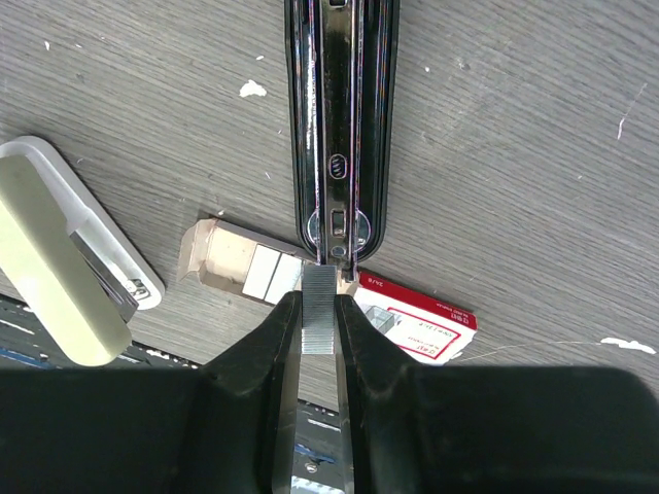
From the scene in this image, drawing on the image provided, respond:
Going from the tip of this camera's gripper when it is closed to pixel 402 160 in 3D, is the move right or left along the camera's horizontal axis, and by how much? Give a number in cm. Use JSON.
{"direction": "right", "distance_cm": 3.5}

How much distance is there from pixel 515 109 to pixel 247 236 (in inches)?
5.04

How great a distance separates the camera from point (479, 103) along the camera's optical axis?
0.154 metres

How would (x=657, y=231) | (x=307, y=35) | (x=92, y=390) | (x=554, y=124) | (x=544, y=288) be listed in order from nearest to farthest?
(x=92, y=390)
(x=307, y=35)
(x=554, y=124)
(x=657, y=231)
(x=544, y=288)

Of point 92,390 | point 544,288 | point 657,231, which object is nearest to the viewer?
point 92,390

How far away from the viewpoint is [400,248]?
0.199 meters

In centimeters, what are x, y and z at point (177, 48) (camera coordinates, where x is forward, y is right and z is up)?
(15.4, -5.6, 7.8)

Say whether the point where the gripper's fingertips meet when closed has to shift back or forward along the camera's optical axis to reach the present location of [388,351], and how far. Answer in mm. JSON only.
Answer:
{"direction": "back", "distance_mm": 60}

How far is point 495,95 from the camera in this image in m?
0.151

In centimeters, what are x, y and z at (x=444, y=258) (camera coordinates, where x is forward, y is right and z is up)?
(20.0, 5.9, -0.4)

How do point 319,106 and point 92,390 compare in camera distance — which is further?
point 319,106

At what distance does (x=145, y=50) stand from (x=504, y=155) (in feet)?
0.488

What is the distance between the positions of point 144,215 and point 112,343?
64 mm

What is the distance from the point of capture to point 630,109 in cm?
14.9

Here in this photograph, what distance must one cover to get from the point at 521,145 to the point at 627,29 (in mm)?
47

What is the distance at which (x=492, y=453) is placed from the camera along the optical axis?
0.099ft

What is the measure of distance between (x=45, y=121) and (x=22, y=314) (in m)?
0.152

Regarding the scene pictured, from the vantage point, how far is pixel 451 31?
0.460 ft

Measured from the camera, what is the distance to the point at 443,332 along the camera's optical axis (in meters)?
0.213

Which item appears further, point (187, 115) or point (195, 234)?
point (195, 234)

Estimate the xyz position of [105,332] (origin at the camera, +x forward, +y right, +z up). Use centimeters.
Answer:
(18.7, -10.2, -3.8)

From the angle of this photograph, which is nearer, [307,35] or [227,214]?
[307,35]

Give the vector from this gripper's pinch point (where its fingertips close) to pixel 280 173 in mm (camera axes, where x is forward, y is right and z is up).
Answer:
(32, -17, 53)

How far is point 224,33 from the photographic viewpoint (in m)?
0.149

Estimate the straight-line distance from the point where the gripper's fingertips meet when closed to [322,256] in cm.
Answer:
2.0

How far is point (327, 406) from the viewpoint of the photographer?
290 millimetres

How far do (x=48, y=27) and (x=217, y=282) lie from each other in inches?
5.16
